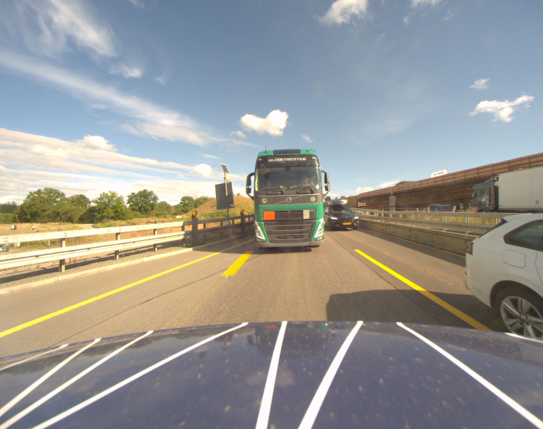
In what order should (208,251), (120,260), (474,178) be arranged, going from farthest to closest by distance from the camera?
(474,178) > (208,251) > (120,260)

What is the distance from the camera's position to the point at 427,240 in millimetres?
7896

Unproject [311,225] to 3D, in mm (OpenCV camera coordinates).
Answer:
(1469, 391, 7862)

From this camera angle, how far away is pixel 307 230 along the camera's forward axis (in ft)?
25.8

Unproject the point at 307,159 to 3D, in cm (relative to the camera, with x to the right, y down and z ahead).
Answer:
(142, -211, 845)

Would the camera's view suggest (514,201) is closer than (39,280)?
No

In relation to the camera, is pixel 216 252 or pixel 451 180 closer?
pixel 216 252

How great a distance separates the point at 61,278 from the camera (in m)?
6.32

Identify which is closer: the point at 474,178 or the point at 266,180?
the point at 266,180

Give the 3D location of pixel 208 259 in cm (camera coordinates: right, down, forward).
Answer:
(-217, 156, 800)

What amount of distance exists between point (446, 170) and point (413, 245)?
29706mm

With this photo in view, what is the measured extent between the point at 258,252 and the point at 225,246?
8.16ft

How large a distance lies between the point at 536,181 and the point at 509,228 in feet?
66.3

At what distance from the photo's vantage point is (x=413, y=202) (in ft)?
138

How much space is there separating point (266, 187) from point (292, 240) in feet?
9.89

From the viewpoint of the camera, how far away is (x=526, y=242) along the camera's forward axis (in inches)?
89.9

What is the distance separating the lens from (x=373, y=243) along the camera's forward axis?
9.62 m

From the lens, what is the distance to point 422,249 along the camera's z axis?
7809 millimetres

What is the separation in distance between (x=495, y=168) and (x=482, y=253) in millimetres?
30472

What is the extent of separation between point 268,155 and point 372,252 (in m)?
5.04

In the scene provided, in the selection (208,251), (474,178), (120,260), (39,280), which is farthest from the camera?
(474,178)

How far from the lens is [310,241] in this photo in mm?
7903

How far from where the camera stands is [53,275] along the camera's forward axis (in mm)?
6780
